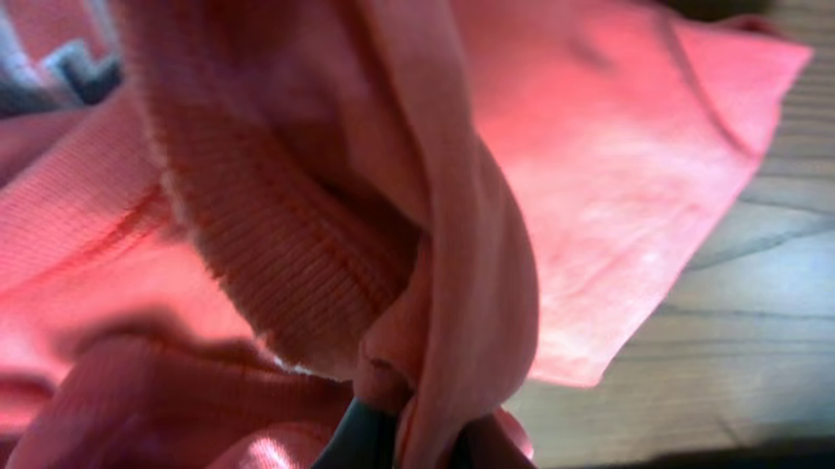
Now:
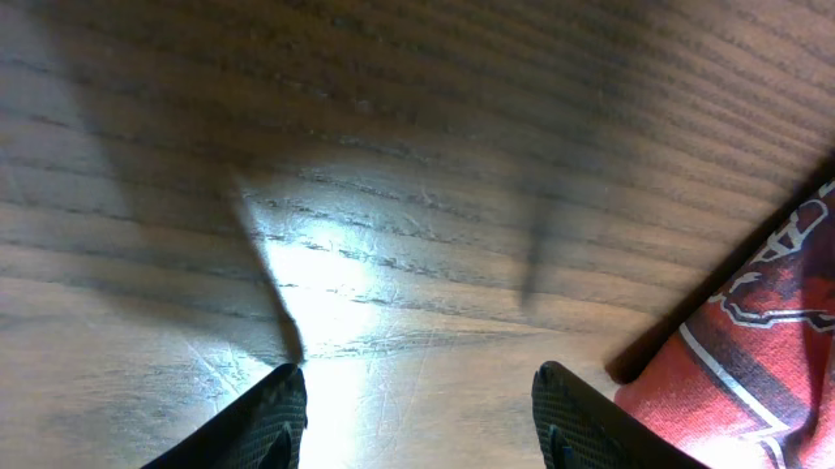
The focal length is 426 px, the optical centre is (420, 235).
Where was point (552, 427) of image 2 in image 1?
on the gripper
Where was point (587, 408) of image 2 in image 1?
on the gripper
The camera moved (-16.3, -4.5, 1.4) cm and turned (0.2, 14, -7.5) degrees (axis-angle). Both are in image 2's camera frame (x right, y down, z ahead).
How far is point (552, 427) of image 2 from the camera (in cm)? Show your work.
Match in image 1: it moves with the camera, so can't triangulate
Depth ≈ 8.4 cm
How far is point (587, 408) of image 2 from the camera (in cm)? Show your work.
Match in image 1: it moves with the camera, so can't triangulate
Depth ≈ 7.0 cm
